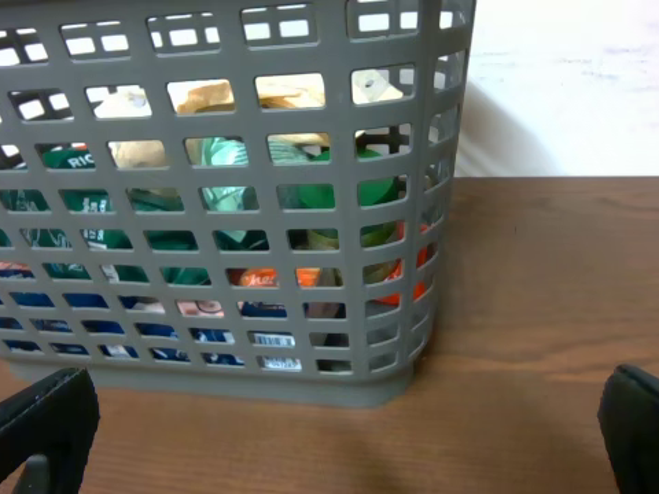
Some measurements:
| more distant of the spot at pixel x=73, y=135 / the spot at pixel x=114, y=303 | the spot at pixel x=114, y=303 |
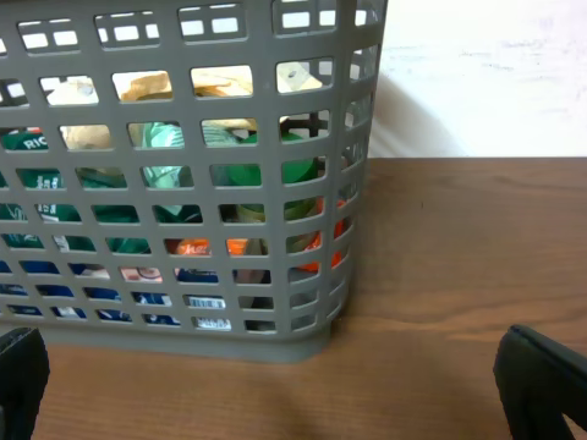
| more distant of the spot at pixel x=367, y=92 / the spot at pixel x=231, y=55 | the spot at pixel x=367, y=92 |
